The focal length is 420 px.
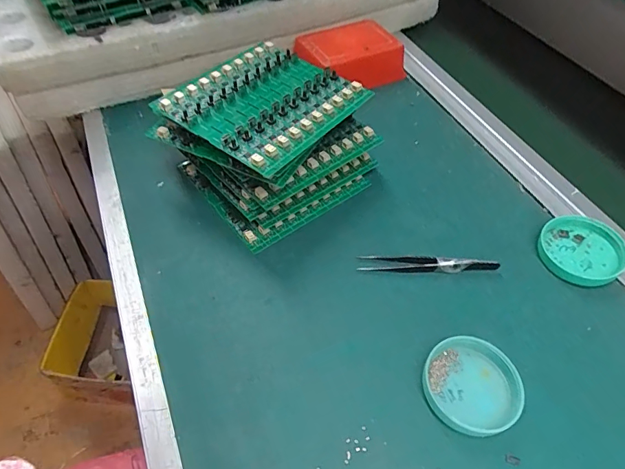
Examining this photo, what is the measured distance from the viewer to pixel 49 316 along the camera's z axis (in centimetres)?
106.9

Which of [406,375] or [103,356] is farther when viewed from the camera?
[103,356]

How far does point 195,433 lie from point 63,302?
95.9 centimetres

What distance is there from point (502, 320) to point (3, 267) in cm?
99.0

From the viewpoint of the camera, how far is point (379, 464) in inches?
10.49

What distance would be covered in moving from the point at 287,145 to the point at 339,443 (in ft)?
0.70

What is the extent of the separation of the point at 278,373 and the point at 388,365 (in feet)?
0.26

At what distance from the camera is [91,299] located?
1.02m

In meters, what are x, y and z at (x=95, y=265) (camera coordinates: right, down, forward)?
(-0.518, 0.073, 1.010)

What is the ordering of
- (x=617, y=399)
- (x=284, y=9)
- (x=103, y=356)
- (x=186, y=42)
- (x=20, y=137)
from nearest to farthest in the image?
(x=617, y=399)
(x=186, y=42)
(x=284, y=9)
(x=20, y=137)
(x=103, y=356)

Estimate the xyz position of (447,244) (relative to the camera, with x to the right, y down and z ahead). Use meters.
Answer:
(0.123, 0.009, 0.385)

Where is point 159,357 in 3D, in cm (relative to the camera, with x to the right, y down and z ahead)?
(-11.1, 8.9, 30.5)

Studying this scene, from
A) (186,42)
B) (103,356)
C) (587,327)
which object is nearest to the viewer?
(587,327)

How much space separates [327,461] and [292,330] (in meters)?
0.09

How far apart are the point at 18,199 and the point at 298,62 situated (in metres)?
0.72

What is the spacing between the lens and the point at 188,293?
34.3cm

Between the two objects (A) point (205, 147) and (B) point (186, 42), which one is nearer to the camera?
(A) point (205, 147)

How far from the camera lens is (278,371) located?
30.5cm

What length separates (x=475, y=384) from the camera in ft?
0.99

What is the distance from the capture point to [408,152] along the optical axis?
454 mm

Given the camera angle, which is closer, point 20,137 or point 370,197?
point 370,197

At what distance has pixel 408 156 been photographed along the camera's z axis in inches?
17.67

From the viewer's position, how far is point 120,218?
0.38 metres
